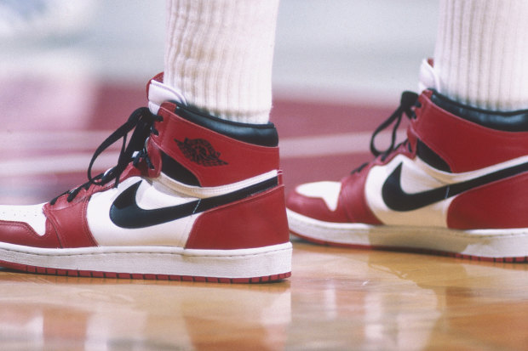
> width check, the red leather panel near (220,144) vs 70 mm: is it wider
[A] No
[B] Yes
A
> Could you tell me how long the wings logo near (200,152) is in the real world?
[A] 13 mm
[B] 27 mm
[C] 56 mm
C
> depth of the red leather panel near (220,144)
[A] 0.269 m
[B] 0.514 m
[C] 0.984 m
C
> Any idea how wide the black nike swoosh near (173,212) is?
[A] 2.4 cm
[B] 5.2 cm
B
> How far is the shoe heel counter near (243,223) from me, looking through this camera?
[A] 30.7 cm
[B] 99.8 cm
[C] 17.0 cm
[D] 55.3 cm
B
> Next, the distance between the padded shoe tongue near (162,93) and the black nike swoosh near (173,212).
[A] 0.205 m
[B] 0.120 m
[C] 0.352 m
B
